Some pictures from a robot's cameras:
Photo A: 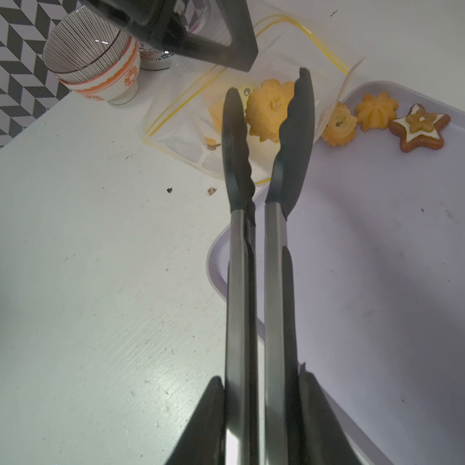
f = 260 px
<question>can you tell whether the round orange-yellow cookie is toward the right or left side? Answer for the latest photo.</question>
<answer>right</answer>
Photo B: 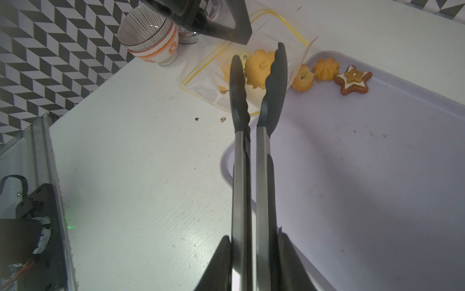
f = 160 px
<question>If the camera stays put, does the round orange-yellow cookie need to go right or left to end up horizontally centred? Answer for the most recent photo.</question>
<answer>left</answer>
